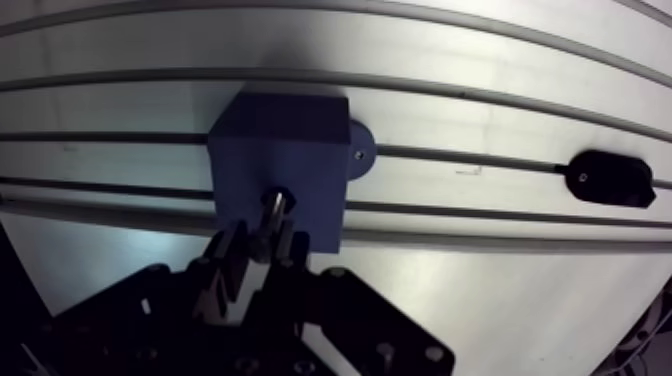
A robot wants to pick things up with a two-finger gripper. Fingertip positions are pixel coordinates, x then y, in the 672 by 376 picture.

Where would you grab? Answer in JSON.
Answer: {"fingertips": [[597, 210], [628, 144]]}

